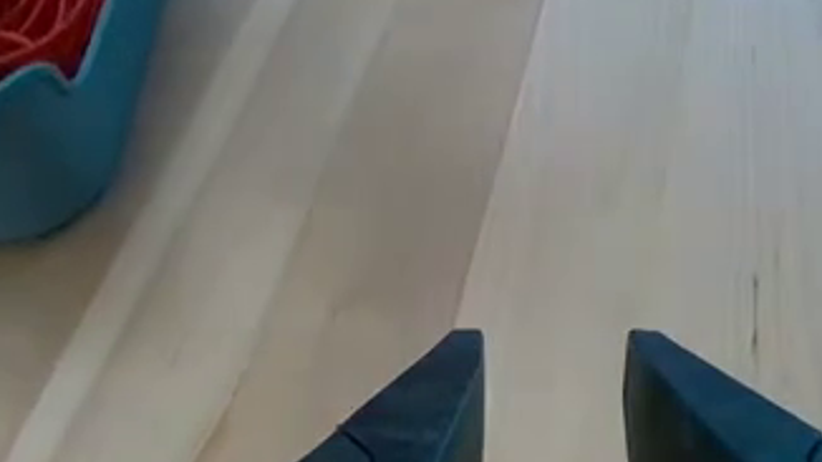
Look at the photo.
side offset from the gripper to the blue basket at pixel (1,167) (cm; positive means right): -12.3
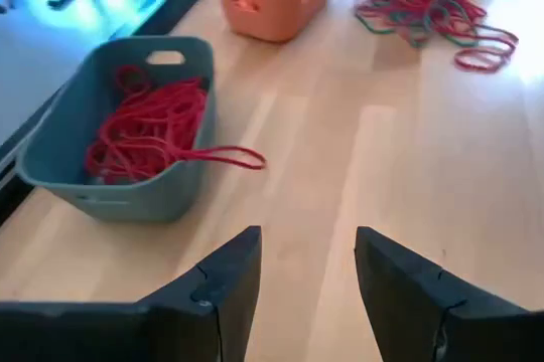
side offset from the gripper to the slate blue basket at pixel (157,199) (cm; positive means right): -8.7
